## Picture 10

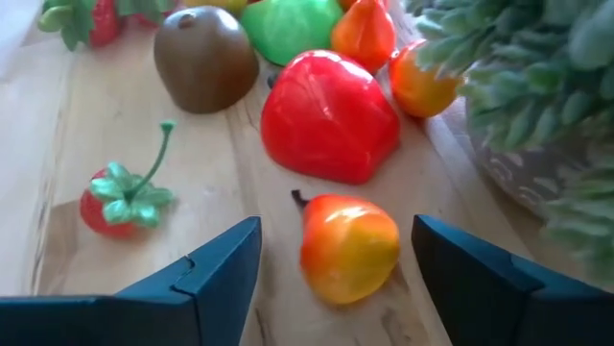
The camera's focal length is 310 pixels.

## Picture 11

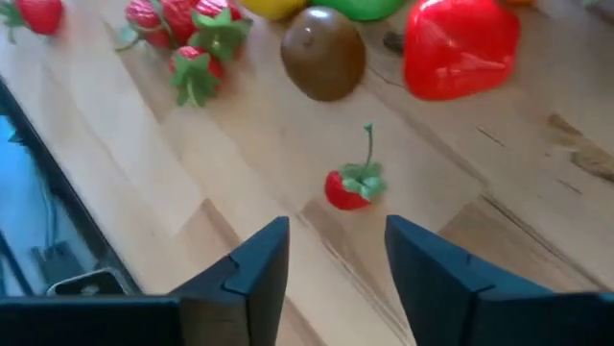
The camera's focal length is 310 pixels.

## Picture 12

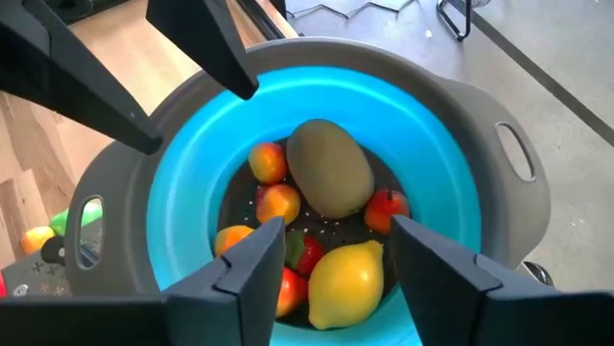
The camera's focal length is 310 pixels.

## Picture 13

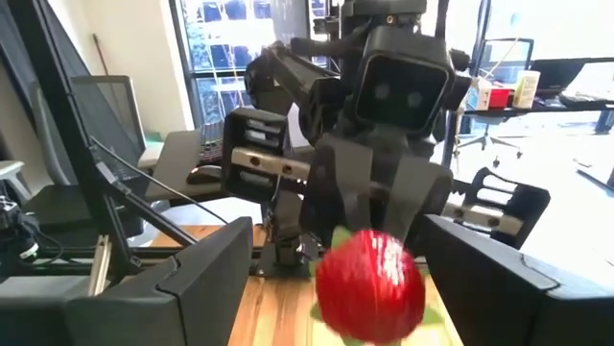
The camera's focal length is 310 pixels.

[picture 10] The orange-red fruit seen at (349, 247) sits 0.024 m from the gripper's fingertips.
